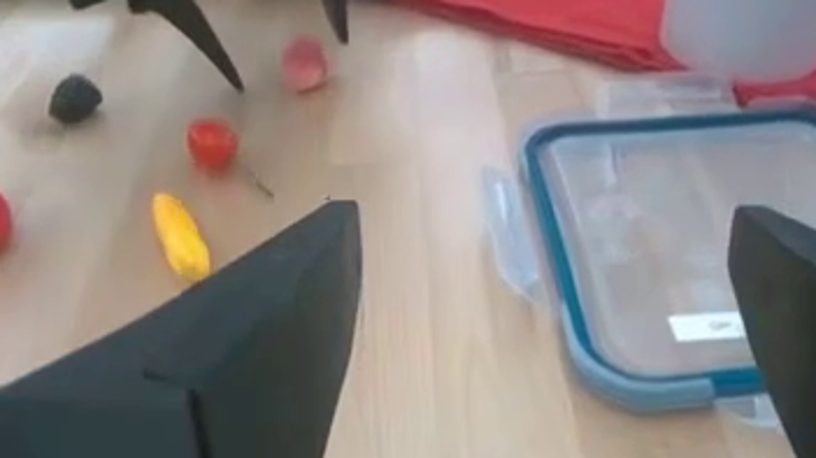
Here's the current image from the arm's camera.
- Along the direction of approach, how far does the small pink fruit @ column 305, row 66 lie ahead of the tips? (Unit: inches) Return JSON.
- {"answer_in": 13.1}
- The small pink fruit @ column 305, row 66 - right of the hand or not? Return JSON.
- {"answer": false}
